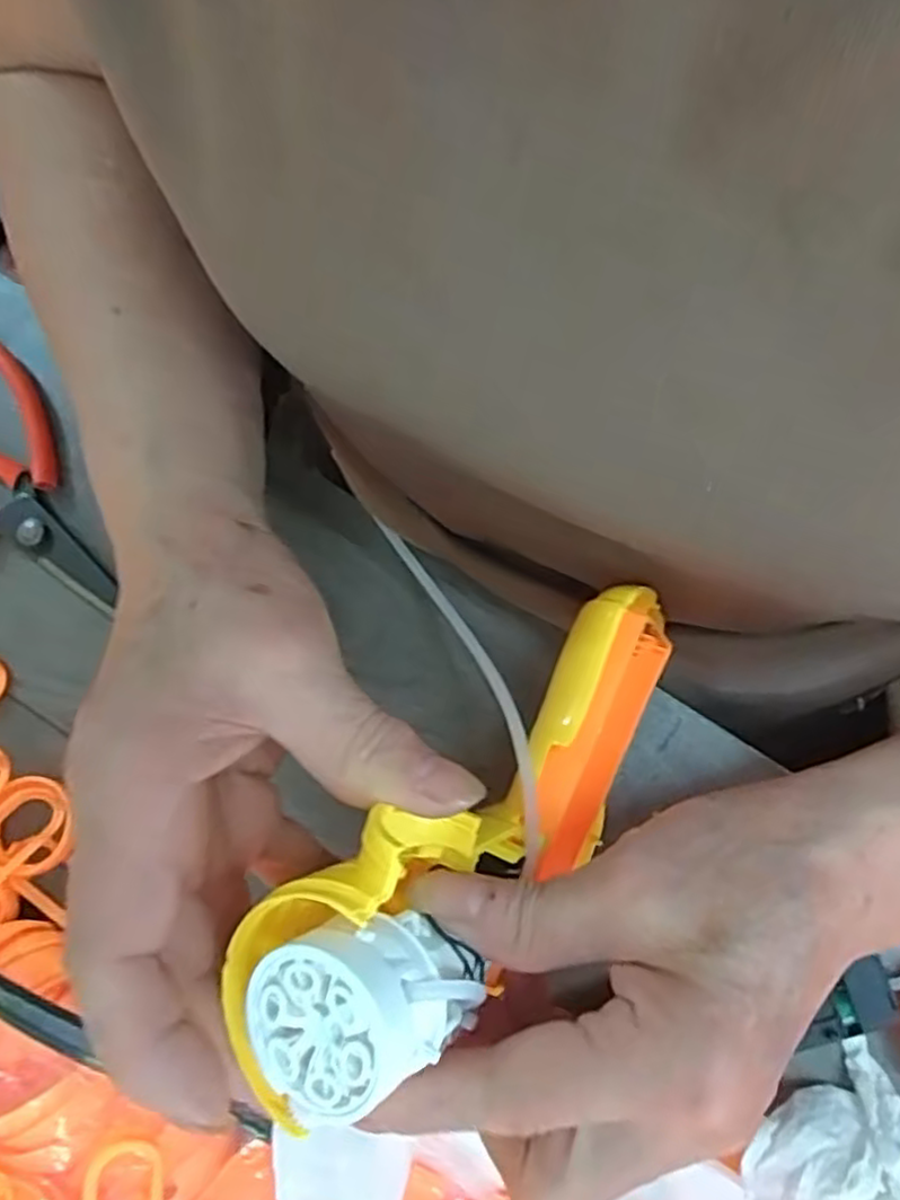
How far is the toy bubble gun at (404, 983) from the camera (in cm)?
19.0
